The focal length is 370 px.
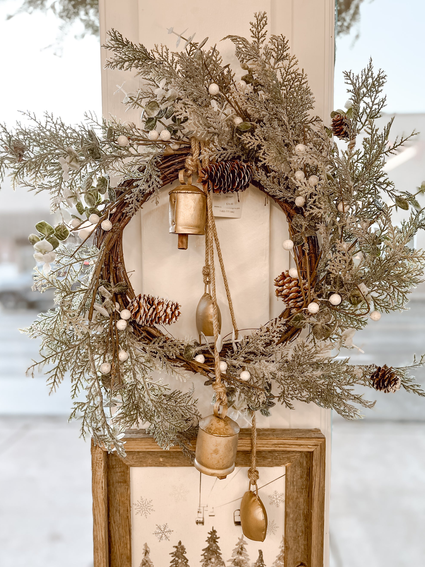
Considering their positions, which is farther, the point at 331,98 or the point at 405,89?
the point at 405,89

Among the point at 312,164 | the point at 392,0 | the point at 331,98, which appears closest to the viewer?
the point at 312,164

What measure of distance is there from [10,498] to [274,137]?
4.93 ft

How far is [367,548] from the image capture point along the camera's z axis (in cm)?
126

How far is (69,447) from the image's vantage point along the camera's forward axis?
1535 mm

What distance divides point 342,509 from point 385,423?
1.12 feet

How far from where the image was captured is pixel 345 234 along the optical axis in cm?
75

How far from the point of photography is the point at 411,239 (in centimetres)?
71

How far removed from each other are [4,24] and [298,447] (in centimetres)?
139

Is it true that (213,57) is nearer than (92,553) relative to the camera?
Yes

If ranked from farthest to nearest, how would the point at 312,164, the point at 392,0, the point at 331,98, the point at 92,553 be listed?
the point at 92,553 > the point at 392,0 > the point at 331,98 > the point at 312,164

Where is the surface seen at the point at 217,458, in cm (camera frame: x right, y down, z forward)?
(1, 32, 69)

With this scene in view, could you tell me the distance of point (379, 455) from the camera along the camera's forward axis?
1.28m

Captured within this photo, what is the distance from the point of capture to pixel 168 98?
72 centimetres

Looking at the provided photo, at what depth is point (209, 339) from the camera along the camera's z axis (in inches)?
32.5

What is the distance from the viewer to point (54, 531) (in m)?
1.34

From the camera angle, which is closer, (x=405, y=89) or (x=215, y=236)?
(x=215, y=236)

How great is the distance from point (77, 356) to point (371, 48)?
3.53 ft

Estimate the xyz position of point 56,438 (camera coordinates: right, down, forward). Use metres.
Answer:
(-0.64, 0.64, 1.54)

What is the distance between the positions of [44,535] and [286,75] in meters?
1.61

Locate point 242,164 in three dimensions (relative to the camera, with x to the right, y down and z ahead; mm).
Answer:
(57, -227, 716)

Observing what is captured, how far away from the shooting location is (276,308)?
88 cm

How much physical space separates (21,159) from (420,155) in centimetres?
103
